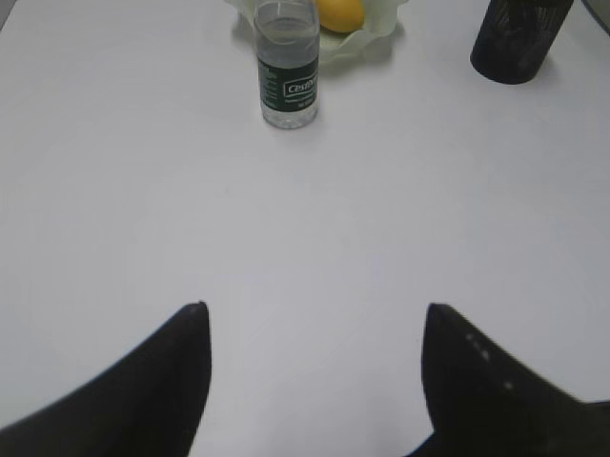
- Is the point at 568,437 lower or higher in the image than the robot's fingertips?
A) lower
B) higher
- A)
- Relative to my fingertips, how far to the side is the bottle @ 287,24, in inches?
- Left: 0.8 inches
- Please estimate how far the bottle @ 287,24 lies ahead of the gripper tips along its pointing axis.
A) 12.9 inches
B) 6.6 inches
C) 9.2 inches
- A)
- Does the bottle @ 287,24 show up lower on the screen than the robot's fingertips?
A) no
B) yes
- A)
